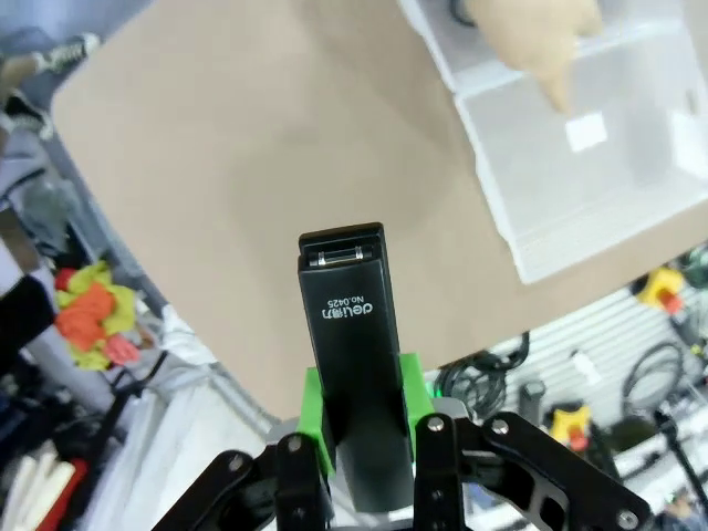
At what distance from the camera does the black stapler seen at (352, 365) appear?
0.131 meters.
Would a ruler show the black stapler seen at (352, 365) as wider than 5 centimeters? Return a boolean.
False
